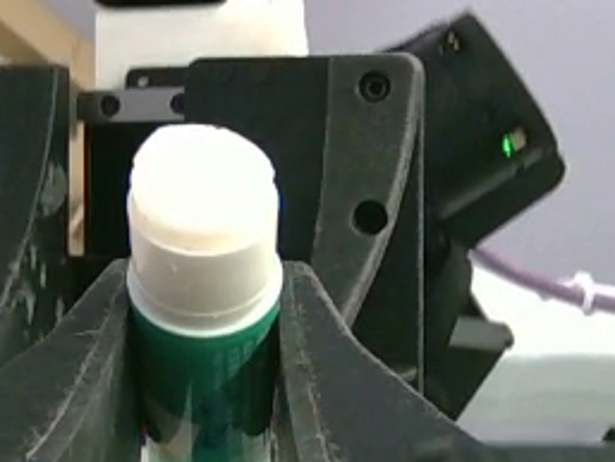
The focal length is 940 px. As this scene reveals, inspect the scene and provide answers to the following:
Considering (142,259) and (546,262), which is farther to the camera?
(546,262)

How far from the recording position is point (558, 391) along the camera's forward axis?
15.84 inches

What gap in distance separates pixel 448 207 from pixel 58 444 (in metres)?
0.247

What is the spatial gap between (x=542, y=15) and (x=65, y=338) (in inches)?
27.51

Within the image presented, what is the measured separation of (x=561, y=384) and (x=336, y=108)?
0.740 feet

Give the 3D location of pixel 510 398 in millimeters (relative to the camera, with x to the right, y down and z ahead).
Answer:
(81, 67, 388)

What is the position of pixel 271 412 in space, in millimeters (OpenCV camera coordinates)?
(-5, 25, 131)

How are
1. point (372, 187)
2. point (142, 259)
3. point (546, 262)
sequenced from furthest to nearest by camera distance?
point (546, 262) > point (372, 187) > point (142, 259)

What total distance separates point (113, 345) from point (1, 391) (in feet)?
0.064

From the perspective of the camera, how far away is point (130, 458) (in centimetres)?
12.6

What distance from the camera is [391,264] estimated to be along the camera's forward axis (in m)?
0.225

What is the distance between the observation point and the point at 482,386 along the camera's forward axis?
1.231 ft

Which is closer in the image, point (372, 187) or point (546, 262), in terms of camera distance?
point (372, 187)

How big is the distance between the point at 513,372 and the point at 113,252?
0.191 m

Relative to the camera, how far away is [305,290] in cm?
13.0

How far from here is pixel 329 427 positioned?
0.278 ft

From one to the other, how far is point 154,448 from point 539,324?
11.15 inches

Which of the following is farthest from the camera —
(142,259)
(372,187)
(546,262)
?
(546,262)

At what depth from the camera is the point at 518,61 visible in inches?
29.96

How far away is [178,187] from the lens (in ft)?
0.348

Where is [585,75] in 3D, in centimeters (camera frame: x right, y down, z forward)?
(22.3, -12.6, 76.1)

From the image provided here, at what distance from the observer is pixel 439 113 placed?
29.8 centimetres
